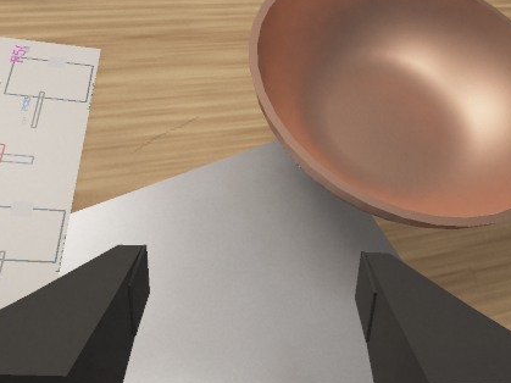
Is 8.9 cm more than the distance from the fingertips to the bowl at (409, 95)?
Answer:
no
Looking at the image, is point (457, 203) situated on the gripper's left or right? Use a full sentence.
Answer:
Aligning the TCP with point (457, 203) requires a shift to the right.
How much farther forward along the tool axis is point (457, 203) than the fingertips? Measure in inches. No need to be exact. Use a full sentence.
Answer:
The forward distance from the fingertips along the gripper's axis to point (457, 203) is 2 in.
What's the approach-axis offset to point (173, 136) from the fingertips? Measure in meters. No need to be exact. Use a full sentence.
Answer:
Depth-wise, along the approach, point (173, 136) lies in front of the fingers by 0.07 m.
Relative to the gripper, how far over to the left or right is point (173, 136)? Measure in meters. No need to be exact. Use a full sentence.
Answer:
The left/right gap between the gripper fingers and point (173, 136) measures 0.03 m to the left.
